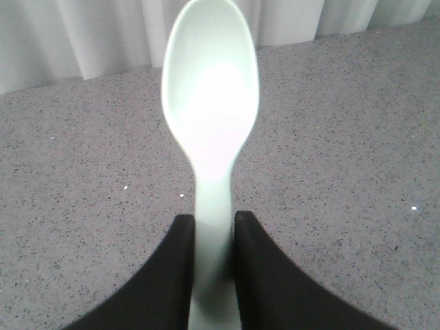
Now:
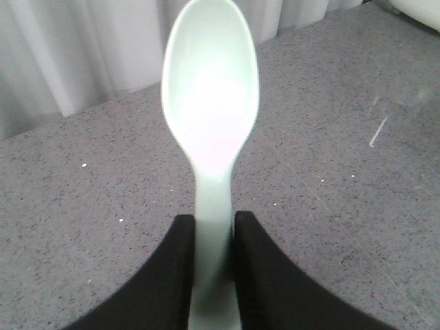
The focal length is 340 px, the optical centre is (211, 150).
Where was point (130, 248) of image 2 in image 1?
[278, 161]
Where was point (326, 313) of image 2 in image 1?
on the gripper
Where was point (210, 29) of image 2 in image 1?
moved
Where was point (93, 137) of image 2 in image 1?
hidden
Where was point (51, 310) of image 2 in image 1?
hidden
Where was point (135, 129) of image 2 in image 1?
[283, 73]
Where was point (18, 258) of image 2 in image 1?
hidden
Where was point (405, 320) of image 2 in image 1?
out of view
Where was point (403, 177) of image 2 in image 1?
out of view
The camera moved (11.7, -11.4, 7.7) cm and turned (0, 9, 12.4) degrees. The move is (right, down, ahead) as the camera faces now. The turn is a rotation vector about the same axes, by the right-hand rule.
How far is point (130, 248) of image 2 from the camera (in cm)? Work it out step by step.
In image 1: (278, 161)
Lens distortion: small
With the camera's turn undone = (278, 161) rotated by (0, -9, -12.4) degrees = (225, 152)
Disparity in y = 152 - 248 = -96 px
Pixels from centre = 152 - 150 = 2 px
Depth = (focal length * move down - pixels from centre * move ahead) / disparity = (340 * (-11.4) - 2 * 7.7) / (-96) = (-3876 - 15.4) / (-96) = -3891.4 / (-96) = 40.5 cm
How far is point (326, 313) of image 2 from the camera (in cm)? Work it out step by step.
In image 1: it moves with the camera, so can't triangulate
Estimated depth: about 6.4 cm
